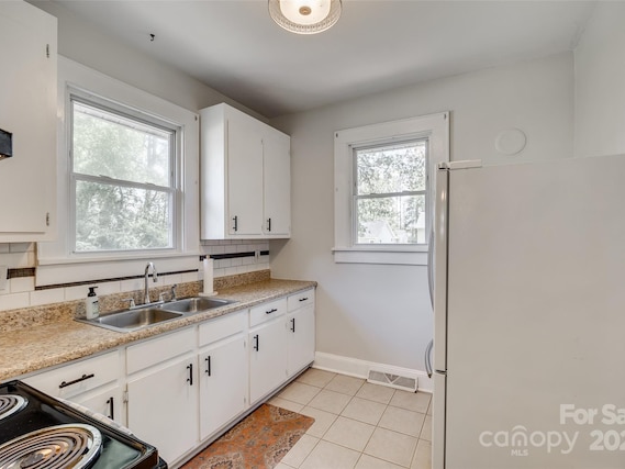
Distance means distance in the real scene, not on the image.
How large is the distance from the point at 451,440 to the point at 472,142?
2113mm

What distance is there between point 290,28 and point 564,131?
203 cm

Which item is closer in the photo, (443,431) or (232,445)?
(443,431)

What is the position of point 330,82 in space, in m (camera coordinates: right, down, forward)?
(0.15, -1.29, 2.67)

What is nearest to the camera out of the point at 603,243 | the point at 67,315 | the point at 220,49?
the point at 603,243

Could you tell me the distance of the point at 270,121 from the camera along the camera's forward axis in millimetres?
3441

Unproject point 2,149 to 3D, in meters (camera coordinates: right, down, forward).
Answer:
(-0.73, -0.20, 0.76)

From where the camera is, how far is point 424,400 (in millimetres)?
2497

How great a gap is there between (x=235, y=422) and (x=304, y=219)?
185cm

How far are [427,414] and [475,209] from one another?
5.82ft

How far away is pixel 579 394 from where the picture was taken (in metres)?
1.13

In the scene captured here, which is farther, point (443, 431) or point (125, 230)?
point (125, 230)

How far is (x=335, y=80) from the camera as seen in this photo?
2634 mm

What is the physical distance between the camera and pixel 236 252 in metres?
3.02

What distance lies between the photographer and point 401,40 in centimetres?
207

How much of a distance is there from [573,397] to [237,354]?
5.97 feet

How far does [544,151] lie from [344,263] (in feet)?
5.97

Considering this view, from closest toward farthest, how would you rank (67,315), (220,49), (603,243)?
(603,243)
(67,315)
(220,49)

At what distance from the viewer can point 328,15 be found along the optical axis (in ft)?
5.05

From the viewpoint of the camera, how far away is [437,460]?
134cm

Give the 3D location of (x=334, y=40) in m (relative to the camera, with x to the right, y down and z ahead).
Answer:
(0.15, -1.29, 2.08)

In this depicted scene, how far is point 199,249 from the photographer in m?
2.64

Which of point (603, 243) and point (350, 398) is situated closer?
point (603, 243)
